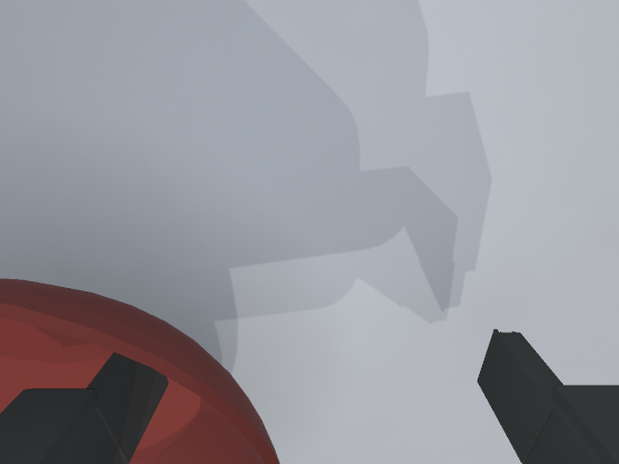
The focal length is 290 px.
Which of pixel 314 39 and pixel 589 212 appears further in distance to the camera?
pixel 589 212

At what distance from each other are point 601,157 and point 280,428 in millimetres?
143

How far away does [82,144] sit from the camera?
0.07 metres

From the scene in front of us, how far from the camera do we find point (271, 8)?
64 millimetres

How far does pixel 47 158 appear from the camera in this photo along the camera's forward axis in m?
0.07

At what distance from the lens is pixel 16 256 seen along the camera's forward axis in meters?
0.08

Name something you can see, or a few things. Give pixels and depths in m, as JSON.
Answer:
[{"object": "bowl", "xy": [43, 358], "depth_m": 0.092}]

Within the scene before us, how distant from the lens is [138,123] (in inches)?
2.81

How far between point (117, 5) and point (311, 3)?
4.2 cm

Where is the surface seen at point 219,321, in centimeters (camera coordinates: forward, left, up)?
(9.6, 2.9, -2.9)

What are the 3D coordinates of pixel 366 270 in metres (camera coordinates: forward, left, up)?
(0.092, -0.018, -0.012)

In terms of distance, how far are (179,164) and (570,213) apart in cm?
11.6

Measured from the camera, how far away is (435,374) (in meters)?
0.11

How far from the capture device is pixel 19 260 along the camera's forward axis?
0.273ft

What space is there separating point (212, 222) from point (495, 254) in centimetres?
8.8

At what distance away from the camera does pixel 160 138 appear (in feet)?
0.24
